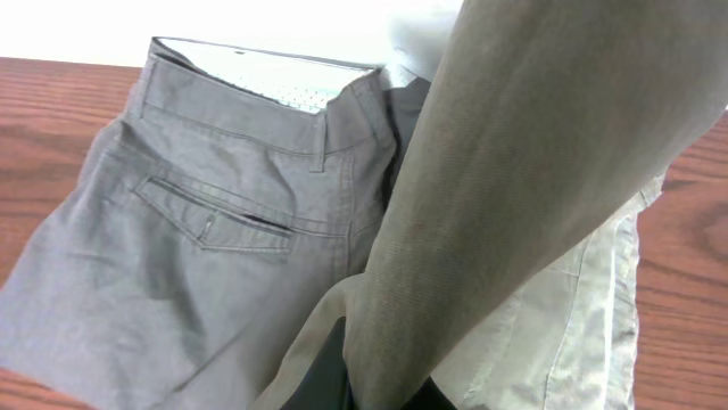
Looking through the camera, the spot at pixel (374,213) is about 235 millimetres away.
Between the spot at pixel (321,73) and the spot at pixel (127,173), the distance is 162 millimetres.
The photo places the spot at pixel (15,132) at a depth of 341 millimetres.
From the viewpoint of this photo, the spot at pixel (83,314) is 242 millimetres away.
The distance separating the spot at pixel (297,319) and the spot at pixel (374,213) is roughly 85 millimetres.
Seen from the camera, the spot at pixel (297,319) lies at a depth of 239 millimetres.
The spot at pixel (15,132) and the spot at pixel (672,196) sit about 561 millimetres from each other.
